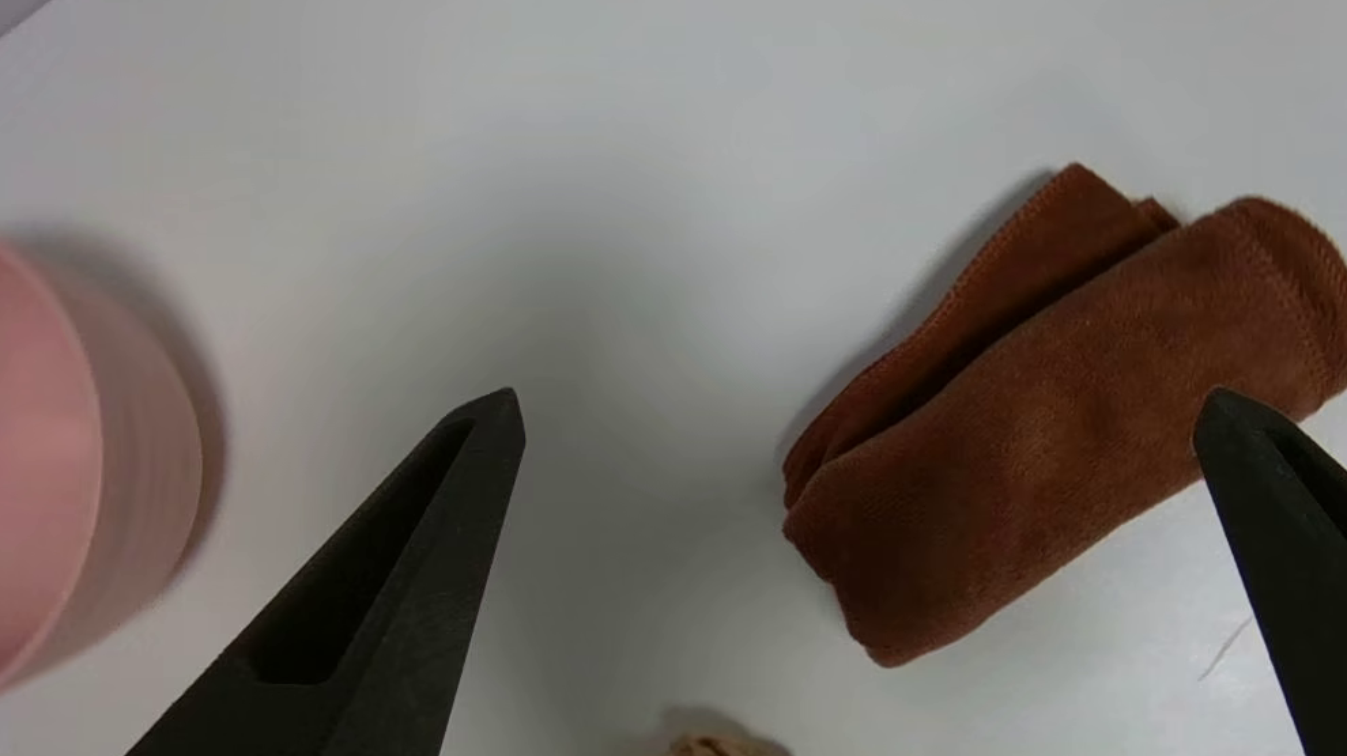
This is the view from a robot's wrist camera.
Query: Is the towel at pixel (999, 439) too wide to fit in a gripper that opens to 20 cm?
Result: No.
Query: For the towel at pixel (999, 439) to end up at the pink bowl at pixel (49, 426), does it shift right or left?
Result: Left.
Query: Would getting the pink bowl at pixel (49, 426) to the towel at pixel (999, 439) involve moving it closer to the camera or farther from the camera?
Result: Closer.
